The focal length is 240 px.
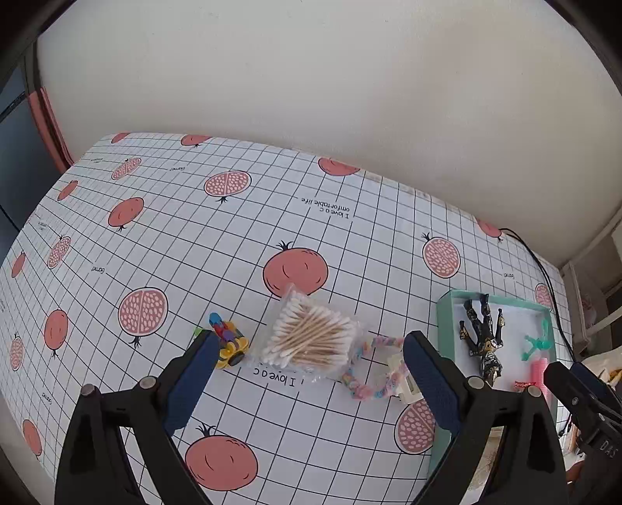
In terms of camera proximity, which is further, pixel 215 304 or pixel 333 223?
pixel 333 223

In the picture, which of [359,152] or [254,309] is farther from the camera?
[359,152]

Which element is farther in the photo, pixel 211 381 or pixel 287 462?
pixel 211 381

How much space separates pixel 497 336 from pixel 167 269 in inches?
15.64

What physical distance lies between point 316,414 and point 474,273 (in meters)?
0.280

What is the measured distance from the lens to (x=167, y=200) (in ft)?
0.999

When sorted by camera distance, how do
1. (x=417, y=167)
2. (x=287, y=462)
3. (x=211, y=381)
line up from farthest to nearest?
(x=417, y=167) → (x=211, y=381) → (x=287, y=462)

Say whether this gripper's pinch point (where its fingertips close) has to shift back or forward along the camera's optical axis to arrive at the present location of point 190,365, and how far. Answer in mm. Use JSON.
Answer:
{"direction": "back", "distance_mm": 53}

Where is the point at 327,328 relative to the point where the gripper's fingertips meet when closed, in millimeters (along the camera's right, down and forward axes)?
(15, 20, 77)

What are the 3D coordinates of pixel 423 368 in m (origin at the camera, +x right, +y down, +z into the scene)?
(0.048, 0.043, 0.086)

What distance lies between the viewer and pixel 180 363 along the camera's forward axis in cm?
7.6

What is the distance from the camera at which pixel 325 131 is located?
405 millimetres

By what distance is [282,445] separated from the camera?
171 millimetres

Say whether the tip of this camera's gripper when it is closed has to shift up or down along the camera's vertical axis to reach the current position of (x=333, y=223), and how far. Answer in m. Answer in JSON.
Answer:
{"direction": "up", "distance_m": 0.091}

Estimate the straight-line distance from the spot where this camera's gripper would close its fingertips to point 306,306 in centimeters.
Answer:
8.9

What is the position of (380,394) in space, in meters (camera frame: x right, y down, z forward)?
(0.055, 0.101, 0.164)

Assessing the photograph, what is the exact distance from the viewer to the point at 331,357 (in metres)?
0.194

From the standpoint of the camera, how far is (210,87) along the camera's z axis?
0.372m

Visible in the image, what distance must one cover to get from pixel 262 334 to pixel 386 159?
38.2 centimetres

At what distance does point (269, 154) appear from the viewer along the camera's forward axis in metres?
0.370

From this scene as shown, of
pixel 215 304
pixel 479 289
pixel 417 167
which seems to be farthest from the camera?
pixel 417 167

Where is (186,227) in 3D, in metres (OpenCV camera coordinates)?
(-0.163, -0.053, 0.282)

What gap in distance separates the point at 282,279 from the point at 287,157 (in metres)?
0.224

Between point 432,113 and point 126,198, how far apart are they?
538 millimetres

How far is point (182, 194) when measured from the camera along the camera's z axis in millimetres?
312

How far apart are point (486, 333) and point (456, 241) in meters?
0.158

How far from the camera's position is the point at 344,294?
25.4cm
